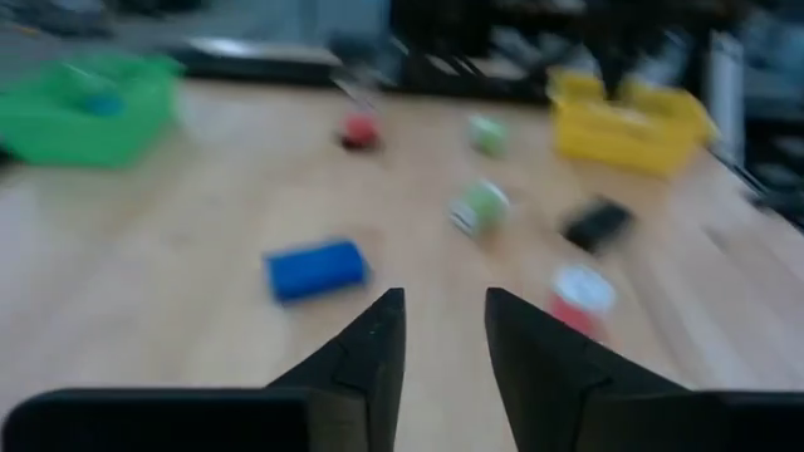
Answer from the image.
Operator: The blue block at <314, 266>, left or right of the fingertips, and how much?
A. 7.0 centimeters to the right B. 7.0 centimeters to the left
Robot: B
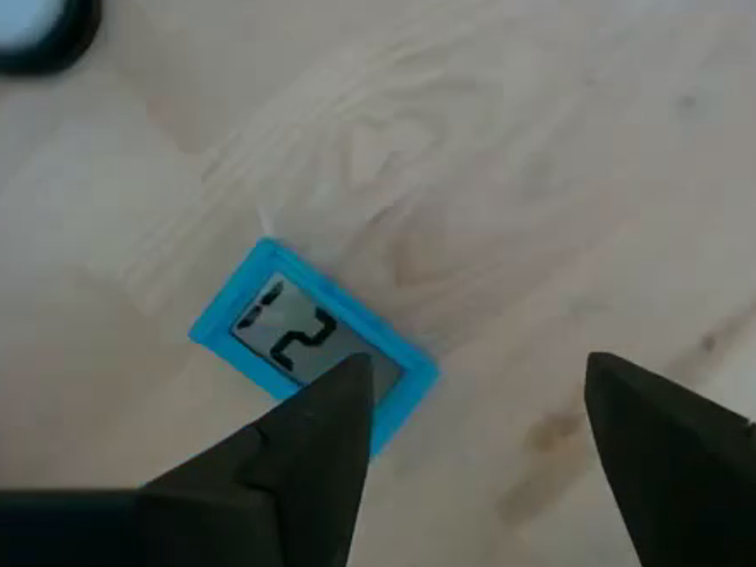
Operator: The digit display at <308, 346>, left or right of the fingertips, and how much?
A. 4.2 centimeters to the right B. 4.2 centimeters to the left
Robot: B
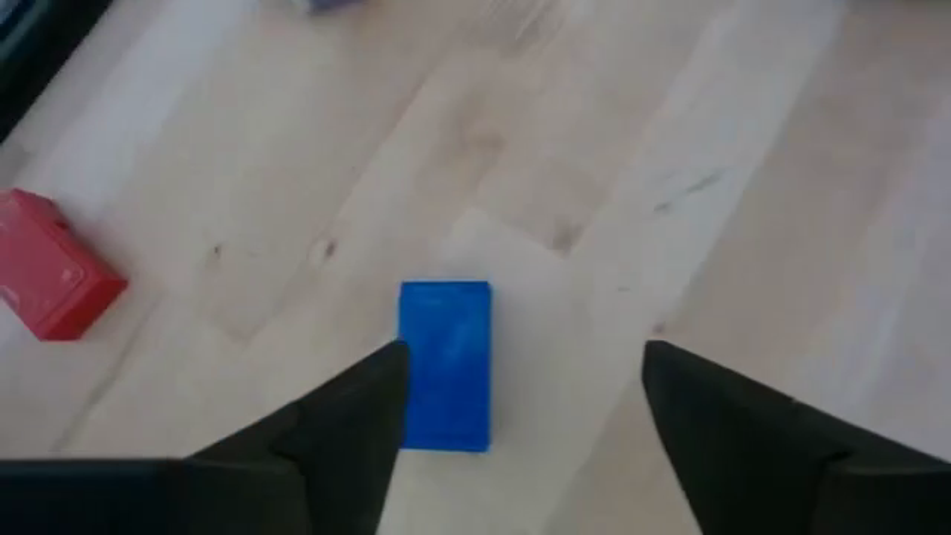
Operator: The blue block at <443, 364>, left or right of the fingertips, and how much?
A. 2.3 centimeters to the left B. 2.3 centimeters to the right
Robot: A
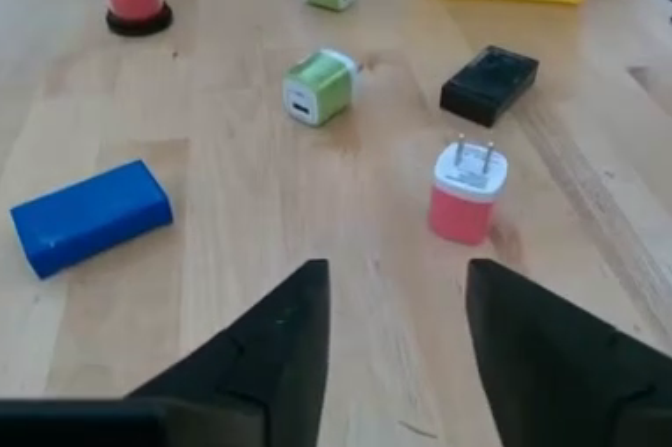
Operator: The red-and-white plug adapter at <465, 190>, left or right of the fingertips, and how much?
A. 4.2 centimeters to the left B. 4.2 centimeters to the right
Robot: B
